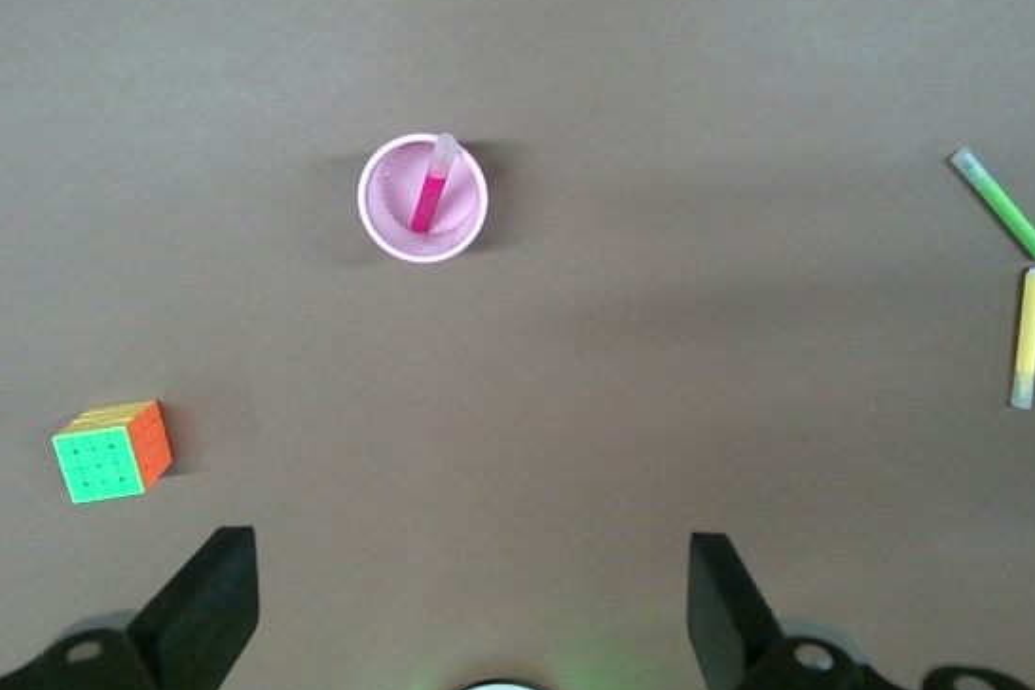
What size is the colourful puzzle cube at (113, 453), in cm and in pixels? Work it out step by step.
Real span ≈ 7.8 cm
Opposite edges: (102, 408), (124, 496)
Apparent span = √((124 − 102)² + (496 − 408)²) = 91 px
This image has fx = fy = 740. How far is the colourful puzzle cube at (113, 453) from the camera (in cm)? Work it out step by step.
Distance = focal length × real span / apparent span = 740 × 7.8 / 91 = 63.4 cm
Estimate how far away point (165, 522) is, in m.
0.663
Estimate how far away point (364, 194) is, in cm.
51.7
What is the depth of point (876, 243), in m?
0.636
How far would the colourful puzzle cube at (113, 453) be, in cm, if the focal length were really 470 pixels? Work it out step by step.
Distance = focal length × real span / apparent span = 470 × 7.8 / 91 = 40.3 cm
